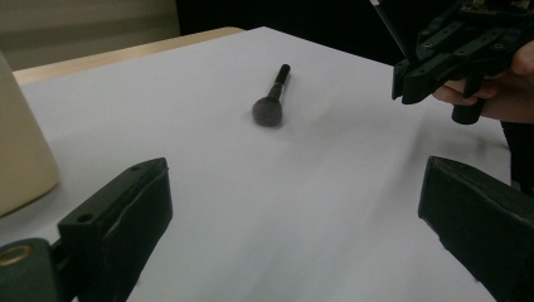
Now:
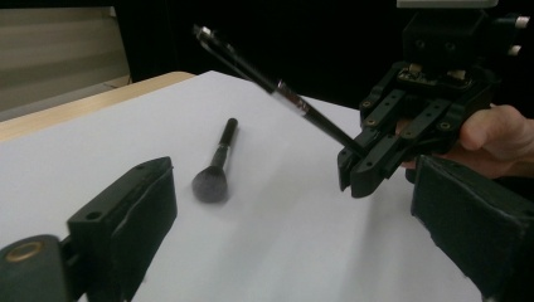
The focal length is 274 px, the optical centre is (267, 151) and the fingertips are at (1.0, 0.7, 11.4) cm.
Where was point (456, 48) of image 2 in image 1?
out of view
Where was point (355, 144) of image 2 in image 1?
[413, 54]
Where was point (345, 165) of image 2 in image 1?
[400, 73]
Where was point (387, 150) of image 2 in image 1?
[439, 62]
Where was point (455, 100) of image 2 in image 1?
[513, 26]
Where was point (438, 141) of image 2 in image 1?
[490, 61]
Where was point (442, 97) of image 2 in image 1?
[500, 26]
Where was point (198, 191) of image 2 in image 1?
[257, 114]
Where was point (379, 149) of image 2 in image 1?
[432, 62]
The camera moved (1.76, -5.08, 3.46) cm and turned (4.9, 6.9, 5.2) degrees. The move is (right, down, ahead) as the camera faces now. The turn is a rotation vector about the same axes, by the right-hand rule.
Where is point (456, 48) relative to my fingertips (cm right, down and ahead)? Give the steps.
In image 1: out of view, so can't triangulate
Depth by eye: about 17.1 cm
Right of the camera = (x - centre x) * depth / focal length = (456 - 267) * 17.1 / 274 = 11.8 cm
Down from the camera = (y - centre y) * depth / focal length = (48 - 151) * 17.1 / 274 = -6.4 cm
Offset = (right, down, depth) - fingertips = (11.8, -6.4, 17.1) - (1.0, 0.7, 11.4) = (10.8, -7.1, 5.7) cm
Would closing now pinch that exact spot? no
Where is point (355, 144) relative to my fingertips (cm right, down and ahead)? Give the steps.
In image 1: (413, 54)
Lens distortion: small
Without the rotation = (413, 54) rotated by (-4.9, -6.9, -5.2) degrees = (362, 74)
Disparity in y = 74 - 144 = -70 px
Pixels from centre = 74 - 151 = -77 px
Depth = (focal length * move down - pixels from centre * move ahead) / disparity = (274 * (-5.08) - (-77) * 3.46) / (-70) = (-1391.92 - (-266.42)) / (-70) = -1125.5 / (-70) = 16.1 cm
Right of the camera = (x - centre x) * depth / focal length = (355 - 267) * 16.1 / 274 = 5.2 cm
Down from the camera = (y - centre y) * depth / focal length = (144 - 151) * 16.1 / 274 = -0.4 cm
Offset = (right, down, depth) - fingertips = (5.2, -0.4, 16.1) - (1.0, 0.7, 11.4) = (4.2, -1.1, 4.7) cm
Would closing now pinch that exact spot? no
